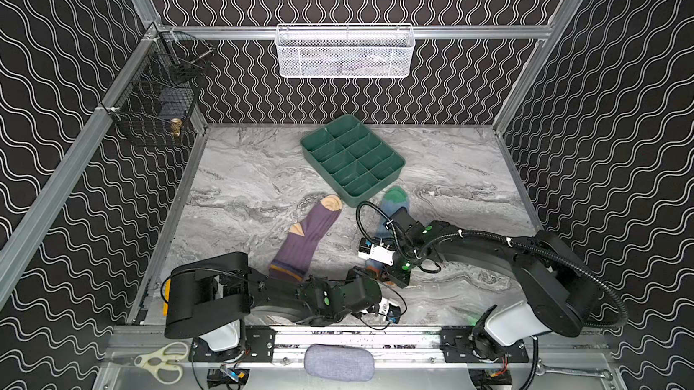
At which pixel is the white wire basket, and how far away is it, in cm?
(387, 53), 87.4 cm
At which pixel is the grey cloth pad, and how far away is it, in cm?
(337, 362), 71.0 cm
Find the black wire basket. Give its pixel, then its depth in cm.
(155, 98), 95.7 cm
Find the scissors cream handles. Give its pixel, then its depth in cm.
(163, 361), 73.2 cm
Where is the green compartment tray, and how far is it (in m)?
(349, 155), 1.054 m
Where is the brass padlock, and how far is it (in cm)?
(176, 124), 83.2 cm
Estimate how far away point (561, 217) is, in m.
0.925
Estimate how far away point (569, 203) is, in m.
0.875
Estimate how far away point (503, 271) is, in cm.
51.5
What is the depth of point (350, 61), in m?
0.982
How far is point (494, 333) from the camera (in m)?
0.632
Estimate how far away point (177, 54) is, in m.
1.009
